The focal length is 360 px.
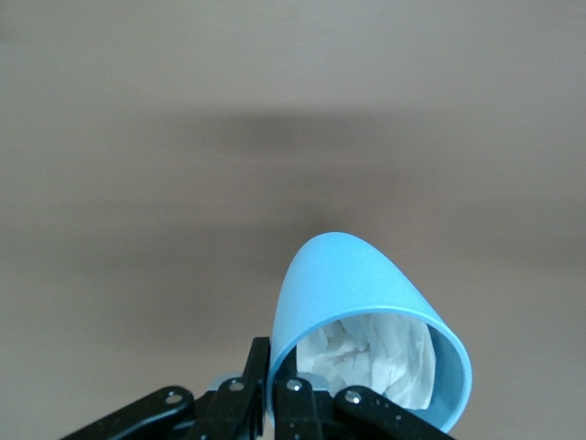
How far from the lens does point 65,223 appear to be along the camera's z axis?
13.29 inches

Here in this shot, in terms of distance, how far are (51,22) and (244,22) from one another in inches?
5.79

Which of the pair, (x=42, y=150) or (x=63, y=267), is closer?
(x=42, y=150)

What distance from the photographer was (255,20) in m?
0.271

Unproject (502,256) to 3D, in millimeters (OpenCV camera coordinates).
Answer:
(212, 33, 362)

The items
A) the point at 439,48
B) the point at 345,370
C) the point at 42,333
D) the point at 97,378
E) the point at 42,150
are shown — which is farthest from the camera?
the point at 97,378

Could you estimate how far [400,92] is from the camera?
294 millimetres

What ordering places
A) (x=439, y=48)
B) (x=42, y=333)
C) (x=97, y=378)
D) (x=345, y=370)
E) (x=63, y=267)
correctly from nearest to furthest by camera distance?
1. (x=345, y=370)
2. (x=439, y=48)
3. (x=63, y=267)
4. (x=42, y=333)
5. (x=97, y=378)

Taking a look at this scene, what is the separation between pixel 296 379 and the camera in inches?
4.74

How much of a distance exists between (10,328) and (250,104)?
1.187 ft

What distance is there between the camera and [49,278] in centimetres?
36.3

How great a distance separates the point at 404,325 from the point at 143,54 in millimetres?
275

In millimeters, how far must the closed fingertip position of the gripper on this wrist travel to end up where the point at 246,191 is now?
191

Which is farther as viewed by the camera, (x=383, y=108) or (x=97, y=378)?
(x=97, y=378)

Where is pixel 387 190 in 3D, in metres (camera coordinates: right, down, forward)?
(0.085, -0.031, 0.330)

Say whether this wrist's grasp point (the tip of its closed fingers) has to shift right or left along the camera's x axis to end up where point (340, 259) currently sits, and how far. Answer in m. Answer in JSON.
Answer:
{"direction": "right", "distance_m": 0.031}

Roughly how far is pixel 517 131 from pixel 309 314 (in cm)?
28.5

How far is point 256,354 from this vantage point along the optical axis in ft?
0.470

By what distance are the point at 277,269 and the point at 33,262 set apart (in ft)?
0.809

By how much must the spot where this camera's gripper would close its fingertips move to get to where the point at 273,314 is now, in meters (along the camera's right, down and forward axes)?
(-0.014, 0.037, 0.223)

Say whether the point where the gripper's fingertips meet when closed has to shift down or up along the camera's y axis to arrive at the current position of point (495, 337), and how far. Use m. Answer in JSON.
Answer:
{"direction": "down", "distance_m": 0.069}

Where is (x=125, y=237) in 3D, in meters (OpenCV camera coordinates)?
(-0.166, 0.014, 0.345)

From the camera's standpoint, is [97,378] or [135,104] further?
[97,378]

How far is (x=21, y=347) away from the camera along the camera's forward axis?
40.0cm

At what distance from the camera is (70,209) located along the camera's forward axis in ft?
1.089

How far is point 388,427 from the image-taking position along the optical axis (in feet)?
0.311

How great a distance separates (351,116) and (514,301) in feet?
0.896
